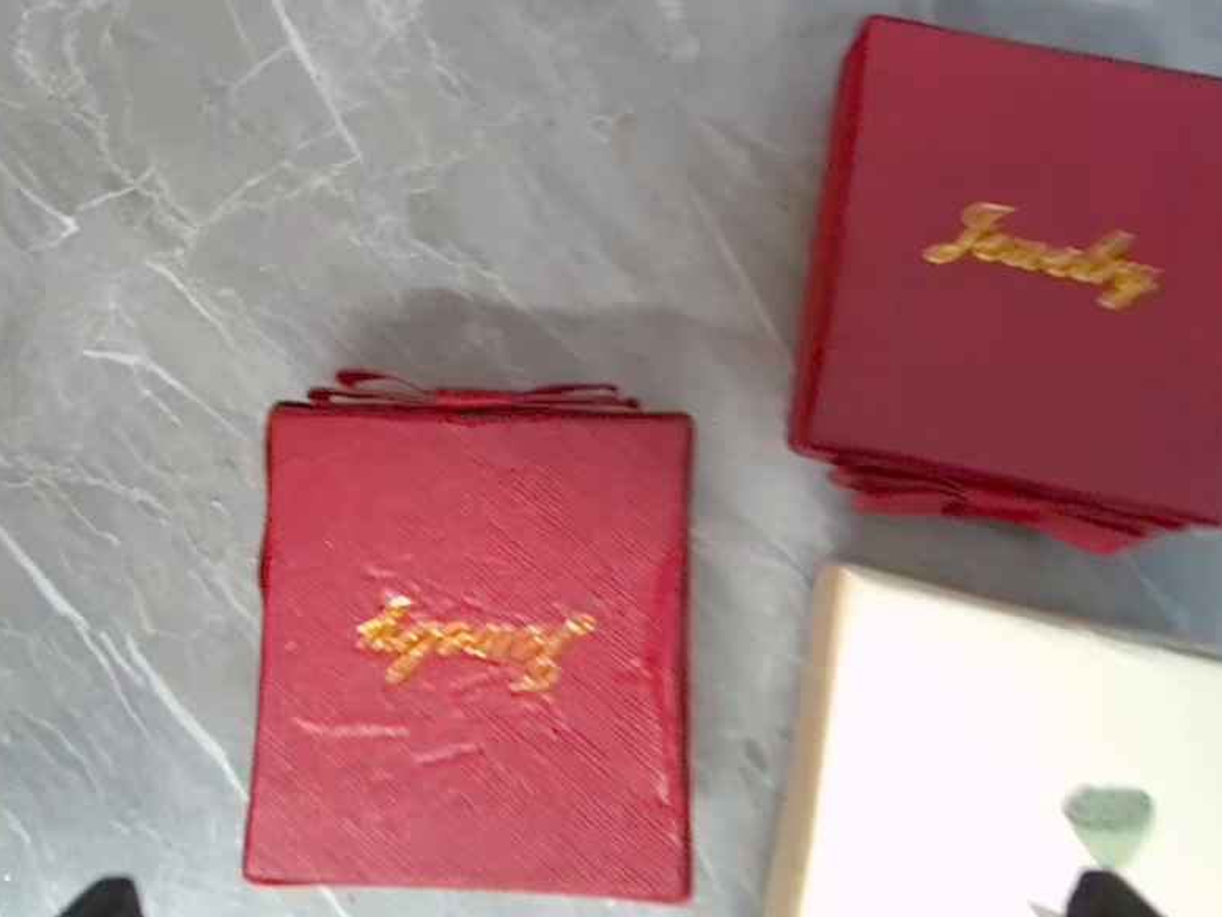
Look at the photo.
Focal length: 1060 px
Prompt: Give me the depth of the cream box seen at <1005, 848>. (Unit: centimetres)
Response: 19.6 cm

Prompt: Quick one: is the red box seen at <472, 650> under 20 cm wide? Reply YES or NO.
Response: YES

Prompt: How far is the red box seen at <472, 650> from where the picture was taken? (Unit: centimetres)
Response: 20.4 cm

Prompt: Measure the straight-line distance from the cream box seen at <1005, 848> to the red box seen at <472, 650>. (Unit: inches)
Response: 4.1 in

